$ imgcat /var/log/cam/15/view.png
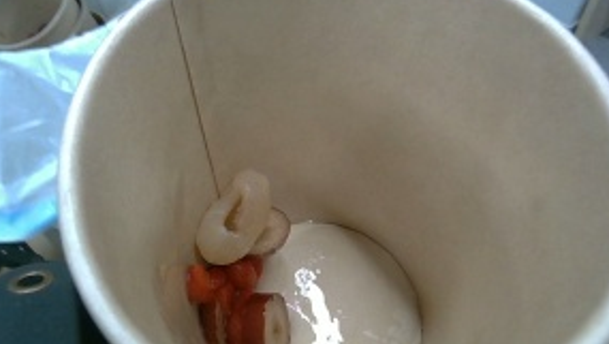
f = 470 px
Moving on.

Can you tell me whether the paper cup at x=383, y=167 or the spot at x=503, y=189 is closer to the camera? The spot at x=503, y=189.
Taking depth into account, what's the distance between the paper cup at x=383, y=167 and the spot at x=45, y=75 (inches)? 6.3 inches.
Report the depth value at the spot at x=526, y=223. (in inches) 3.6 inches.
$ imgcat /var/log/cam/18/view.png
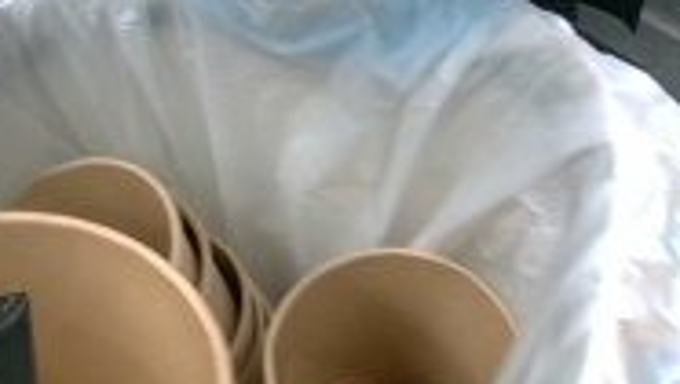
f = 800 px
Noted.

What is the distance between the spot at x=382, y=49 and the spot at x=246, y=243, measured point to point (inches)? 3.9 inches.
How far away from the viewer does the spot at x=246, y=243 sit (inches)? 11.2 inches.
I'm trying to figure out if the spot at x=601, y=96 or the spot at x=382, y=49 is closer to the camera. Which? The spot at x=601, y=96.
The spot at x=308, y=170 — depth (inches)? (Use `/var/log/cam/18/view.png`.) 9.9 inches.
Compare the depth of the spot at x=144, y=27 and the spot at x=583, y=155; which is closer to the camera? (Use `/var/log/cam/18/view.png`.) The spot at x=583, y=155.
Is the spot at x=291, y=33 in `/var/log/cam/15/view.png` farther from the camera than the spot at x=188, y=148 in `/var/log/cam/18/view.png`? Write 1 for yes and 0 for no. 0
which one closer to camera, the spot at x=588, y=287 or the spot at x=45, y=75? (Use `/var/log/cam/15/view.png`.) The spot at x=588, y=287.
